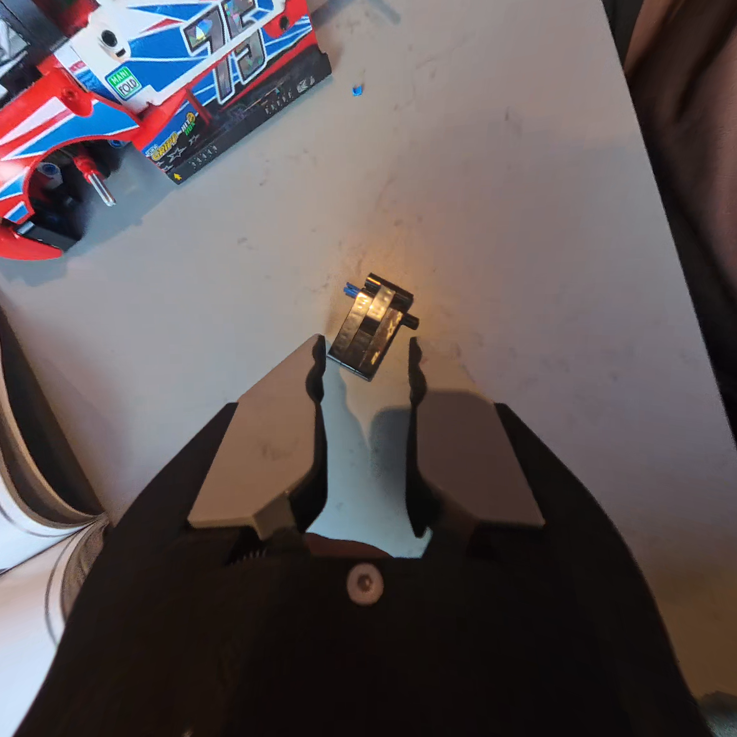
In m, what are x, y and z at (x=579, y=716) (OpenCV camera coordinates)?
(0.026, 0.043, 0.038)

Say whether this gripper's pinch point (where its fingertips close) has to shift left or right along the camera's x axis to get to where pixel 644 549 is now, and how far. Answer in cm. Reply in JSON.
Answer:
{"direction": "right", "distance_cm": 13.2}

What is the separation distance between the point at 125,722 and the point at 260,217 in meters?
0.174

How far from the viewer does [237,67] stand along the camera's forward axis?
139mm

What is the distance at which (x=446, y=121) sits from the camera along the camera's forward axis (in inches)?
6.00

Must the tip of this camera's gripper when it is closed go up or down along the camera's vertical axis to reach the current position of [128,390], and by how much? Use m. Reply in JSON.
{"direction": "down", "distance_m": 0.027}

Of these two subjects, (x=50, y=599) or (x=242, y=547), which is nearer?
(x=242, y=547)

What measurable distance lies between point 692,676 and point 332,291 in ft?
0.830

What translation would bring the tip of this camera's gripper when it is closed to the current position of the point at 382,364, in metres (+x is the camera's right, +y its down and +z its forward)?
(0.008, 0.013, 0.004)

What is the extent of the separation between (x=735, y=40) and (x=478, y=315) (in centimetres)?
17.7

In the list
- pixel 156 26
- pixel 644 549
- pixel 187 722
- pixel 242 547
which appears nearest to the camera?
pixel 187 722

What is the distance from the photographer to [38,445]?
6.60 inches

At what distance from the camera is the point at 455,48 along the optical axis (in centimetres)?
15.2

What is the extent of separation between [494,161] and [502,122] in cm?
1.9

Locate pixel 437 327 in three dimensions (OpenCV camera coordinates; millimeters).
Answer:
(34, -21, 154)

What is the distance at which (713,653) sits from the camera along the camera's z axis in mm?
146

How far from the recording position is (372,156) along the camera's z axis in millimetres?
155

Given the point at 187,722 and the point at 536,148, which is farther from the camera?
the point at 536,148

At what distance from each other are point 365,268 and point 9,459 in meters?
0.196

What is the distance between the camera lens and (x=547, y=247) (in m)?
0.150

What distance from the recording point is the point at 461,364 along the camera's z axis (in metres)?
0.154

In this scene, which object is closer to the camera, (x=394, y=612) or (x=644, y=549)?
(x=394, y=612)

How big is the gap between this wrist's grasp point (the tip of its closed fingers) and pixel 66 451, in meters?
0.174

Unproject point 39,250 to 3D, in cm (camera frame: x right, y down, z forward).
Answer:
(-16.6, -5.9, 15.6)

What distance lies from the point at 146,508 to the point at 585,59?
0.246 metres

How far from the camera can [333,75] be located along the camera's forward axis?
156 mm

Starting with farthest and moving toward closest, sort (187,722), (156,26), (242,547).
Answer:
(156,26) → (242,547) → (187,722)
